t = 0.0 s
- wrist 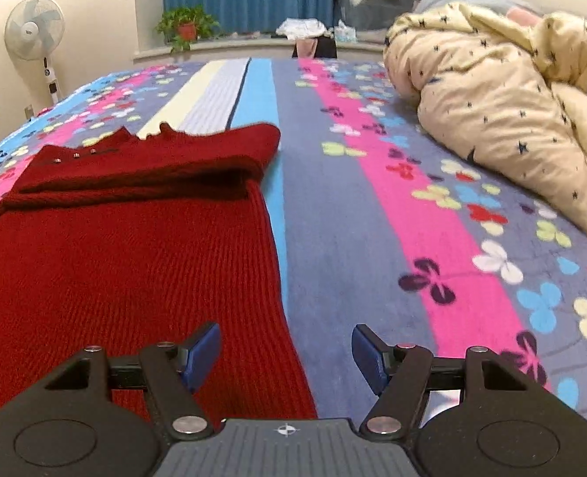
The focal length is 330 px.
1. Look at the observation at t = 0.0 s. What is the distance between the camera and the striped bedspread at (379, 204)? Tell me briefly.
41.3cm or so.
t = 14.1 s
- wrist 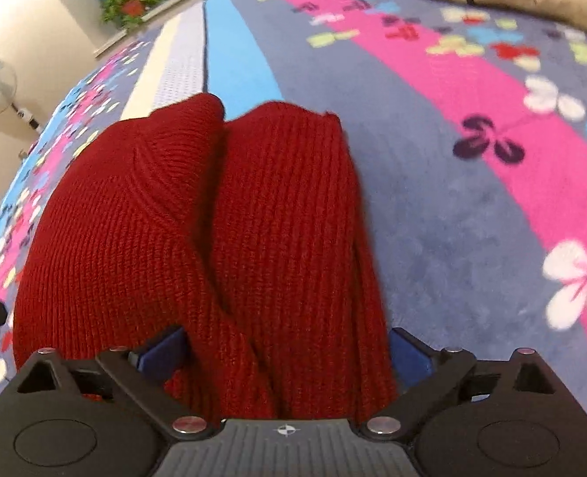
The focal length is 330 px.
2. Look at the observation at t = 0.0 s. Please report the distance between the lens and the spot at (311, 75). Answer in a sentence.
I'd estimate 110.5cm.
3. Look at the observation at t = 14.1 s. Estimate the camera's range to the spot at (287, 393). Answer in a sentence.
I'd say 12.8cm.
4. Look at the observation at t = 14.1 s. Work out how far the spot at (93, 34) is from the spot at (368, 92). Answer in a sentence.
They're about 214.5cm apart.
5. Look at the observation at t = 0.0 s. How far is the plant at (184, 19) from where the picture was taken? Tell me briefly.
Maybe 173.7cm.
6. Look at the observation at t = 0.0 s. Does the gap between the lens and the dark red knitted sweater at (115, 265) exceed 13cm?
Yes.
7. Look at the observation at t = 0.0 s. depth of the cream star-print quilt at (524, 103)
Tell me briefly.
Close to 44.1cm.
